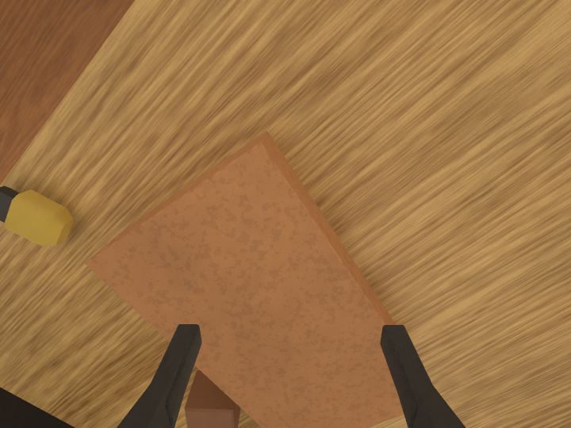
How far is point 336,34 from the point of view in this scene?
0.127 m

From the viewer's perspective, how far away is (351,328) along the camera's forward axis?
145mm

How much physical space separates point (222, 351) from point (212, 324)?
0.061 feet

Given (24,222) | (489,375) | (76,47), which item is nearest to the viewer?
(24,222)

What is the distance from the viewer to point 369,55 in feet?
0.426

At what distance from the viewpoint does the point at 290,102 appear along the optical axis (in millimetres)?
138

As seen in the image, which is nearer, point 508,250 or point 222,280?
point 222,280

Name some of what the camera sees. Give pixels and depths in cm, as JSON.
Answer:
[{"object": "plug", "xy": [34, 216], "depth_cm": 14.8}, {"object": "box", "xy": [260, 294], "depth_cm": 13.8}, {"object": "block", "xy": [209, 406], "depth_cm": 18.4}]

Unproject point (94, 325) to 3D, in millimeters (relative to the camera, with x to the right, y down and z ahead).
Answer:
(-126, 74, 193)

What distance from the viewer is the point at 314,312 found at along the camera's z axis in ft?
0.465

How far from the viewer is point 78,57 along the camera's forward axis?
938 millimetres

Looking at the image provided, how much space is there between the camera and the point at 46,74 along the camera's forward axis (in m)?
0.958

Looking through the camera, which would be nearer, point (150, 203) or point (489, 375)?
point (150, 203)

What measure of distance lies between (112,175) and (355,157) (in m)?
0.127

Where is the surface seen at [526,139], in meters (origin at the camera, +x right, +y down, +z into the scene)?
(0.118, -0.037, 0.143)

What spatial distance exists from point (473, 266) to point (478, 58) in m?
0.112

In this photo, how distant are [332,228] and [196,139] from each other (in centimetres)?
8.6

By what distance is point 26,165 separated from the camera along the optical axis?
151 millimetres
